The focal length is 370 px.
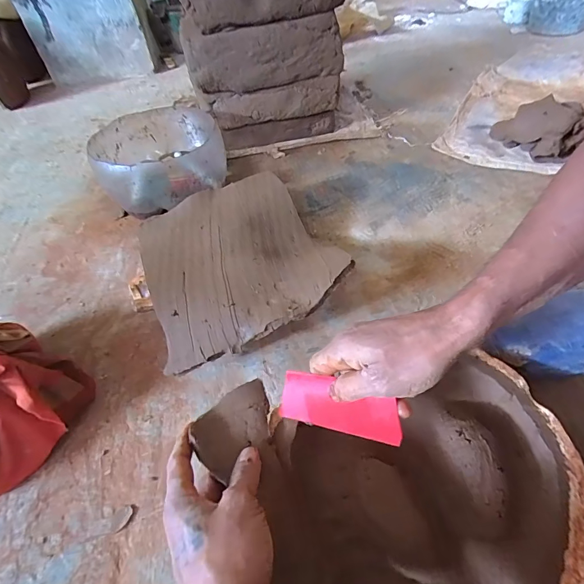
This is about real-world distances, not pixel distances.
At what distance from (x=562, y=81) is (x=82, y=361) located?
124.1 centimetres

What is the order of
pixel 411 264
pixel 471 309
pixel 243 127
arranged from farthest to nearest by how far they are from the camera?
pixel 243 127
pixel 411 264
pixel 471 309

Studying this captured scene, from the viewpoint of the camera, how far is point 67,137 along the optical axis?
99.3 cm

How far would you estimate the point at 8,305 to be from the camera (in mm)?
577

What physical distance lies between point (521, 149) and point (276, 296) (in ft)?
2.14

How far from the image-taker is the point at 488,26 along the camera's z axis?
4.211 feet

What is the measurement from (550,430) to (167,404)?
16.14 inches

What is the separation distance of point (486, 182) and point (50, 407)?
2.552ft

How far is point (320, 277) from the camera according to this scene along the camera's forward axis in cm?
45.6

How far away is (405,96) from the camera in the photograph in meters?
0.99

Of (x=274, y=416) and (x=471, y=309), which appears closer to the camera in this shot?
(x=471, y=309)

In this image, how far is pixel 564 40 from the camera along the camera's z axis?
3.747ft

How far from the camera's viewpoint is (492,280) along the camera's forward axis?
0.28 m

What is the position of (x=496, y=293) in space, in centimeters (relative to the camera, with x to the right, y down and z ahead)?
(15.2, 0.1, 27.4)

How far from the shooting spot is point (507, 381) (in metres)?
0.38

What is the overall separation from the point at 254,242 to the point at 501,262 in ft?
1.13

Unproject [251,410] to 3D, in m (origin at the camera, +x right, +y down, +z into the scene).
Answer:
(-0.038, 0.113, 0.348)

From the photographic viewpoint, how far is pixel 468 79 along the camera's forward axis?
3.301ft

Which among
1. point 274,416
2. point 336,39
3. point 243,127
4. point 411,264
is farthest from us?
point 243,127

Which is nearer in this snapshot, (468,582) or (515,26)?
(468,582)

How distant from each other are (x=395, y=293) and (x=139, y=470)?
15.67 inches

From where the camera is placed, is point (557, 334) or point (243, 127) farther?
point (243, 127)

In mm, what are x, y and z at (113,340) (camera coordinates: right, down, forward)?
(-254, 69, 522)
